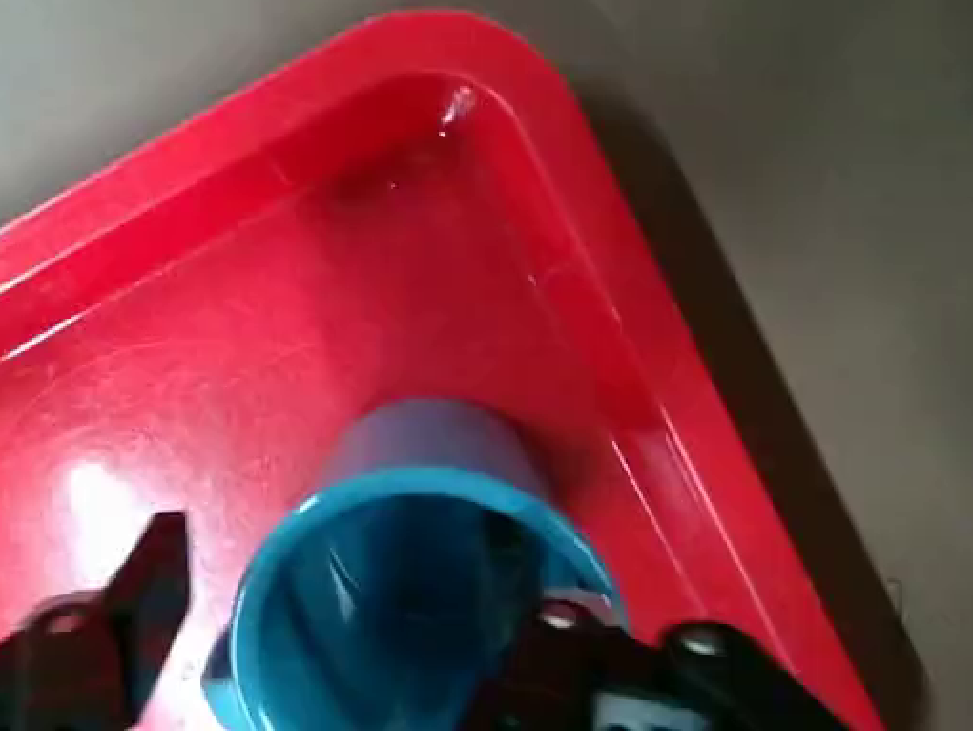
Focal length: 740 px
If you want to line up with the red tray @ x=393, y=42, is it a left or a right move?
right
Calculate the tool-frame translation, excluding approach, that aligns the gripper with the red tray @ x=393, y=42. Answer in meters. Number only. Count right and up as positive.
[0.012, 0.105]
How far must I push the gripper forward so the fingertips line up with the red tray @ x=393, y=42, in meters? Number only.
0.021
